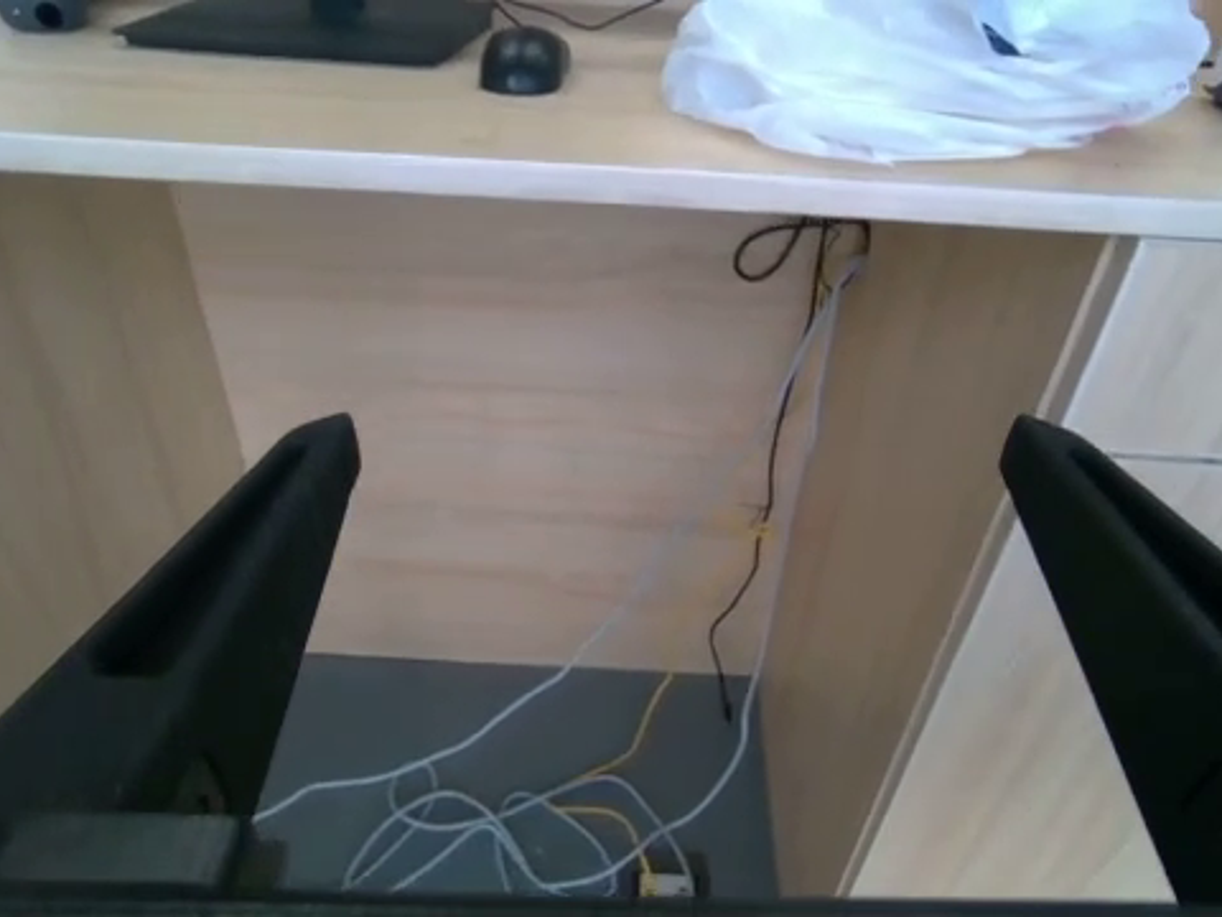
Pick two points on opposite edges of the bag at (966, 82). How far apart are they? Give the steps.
Physical span ≈ 27.2 cm
Endpoints: (663, 82), (1192, 82)
Apparent span = 1192 - 663 = 529 px
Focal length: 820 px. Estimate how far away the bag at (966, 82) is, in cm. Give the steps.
Depth = focal length × physical span / apparent span = 820 × 27.2 / 529 = 42.2 cm
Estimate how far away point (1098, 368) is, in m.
0.460
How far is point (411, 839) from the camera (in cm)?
112.1
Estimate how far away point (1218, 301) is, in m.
0.434
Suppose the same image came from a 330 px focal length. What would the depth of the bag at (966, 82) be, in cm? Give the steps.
Depth = focal length × physical span / apparent span = 330 × 27.2 / 529 = 17.0 cm
